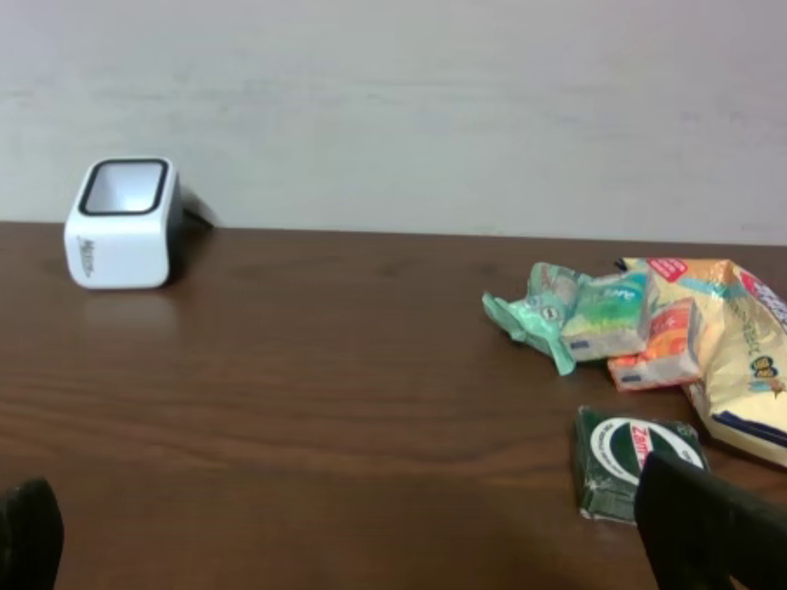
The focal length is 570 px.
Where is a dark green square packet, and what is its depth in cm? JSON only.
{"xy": [615, 437], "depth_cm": 31.6}
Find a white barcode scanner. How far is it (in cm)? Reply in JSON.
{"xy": [124, 220], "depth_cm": 48.0}
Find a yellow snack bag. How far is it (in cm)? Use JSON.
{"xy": [786, 406], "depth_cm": 30.0}
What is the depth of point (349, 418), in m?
0.36
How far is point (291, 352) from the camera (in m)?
0.43
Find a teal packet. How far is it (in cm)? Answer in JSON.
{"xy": [531, 319], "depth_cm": 41.8}
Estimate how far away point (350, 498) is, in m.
0.31
